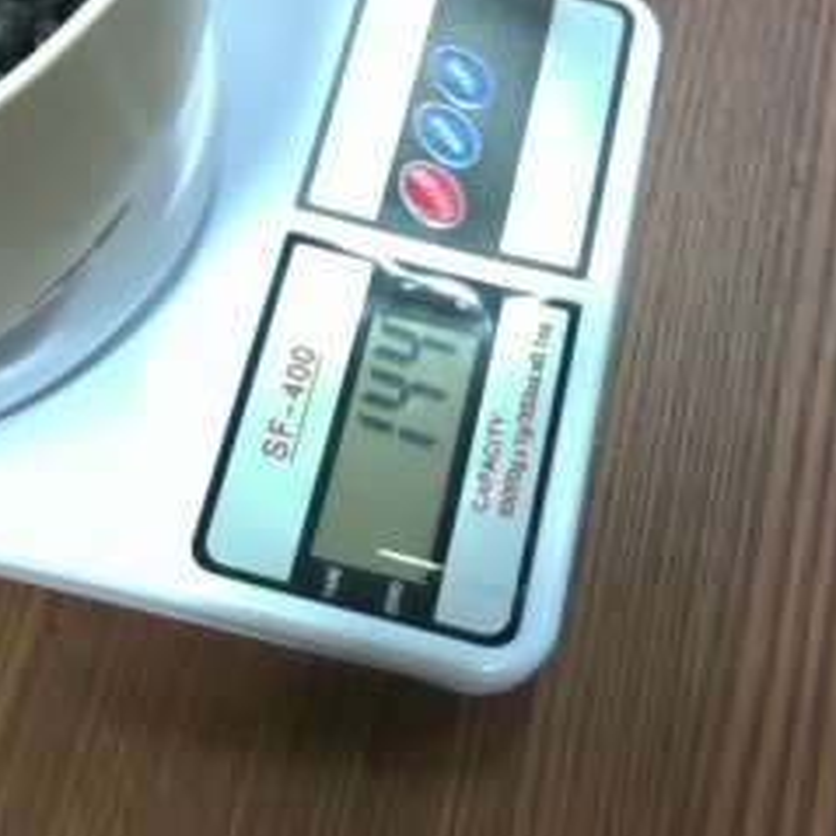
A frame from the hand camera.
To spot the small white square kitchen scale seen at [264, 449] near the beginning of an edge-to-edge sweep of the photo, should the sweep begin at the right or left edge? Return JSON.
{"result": "left"}

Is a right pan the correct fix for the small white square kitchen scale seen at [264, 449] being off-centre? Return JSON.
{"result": "no"}

